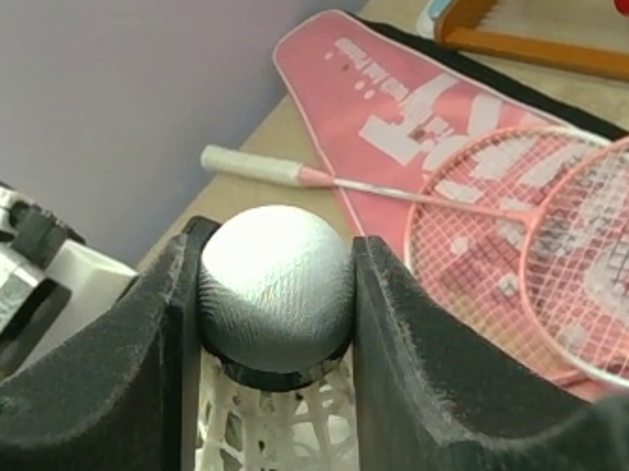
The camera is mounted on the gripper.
point (x=427, y=91) camera depth: 772 mm.
point (x=605, y=344) / the shuttlecock located at (x=276, y=286) distance: 452 mm.
distance camera to the shuttlecock located at (x=276, y=286): 130 mm.
point (x=605, y=344) distance from lens: 535 mm.
camera range to point (x=6, y=314): 277 mm.
